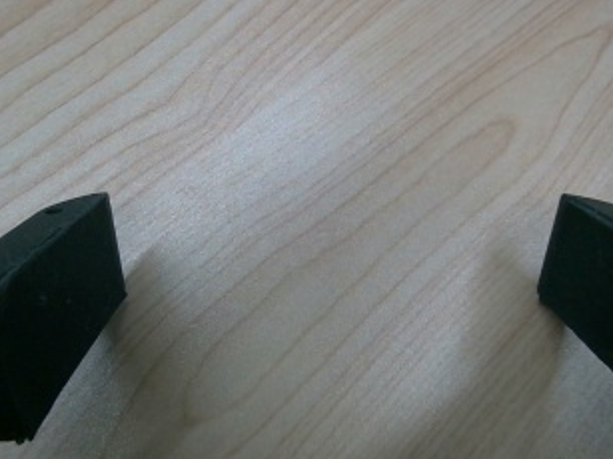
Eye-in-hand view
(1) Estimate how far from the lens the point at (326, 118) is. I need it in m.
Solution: 0.112 m.
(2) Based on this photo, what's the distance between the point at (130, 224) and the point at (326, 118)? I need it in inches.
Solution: 2.2 in.
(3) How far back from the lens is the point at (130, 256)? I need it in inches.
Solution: 3.9 in.
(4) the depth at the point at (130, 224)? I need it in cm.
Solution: 10.1 cm.
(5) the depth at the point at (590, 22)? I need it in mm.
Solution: 126 mm.
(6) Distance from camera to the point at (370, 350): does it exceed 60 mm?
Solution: Yes.
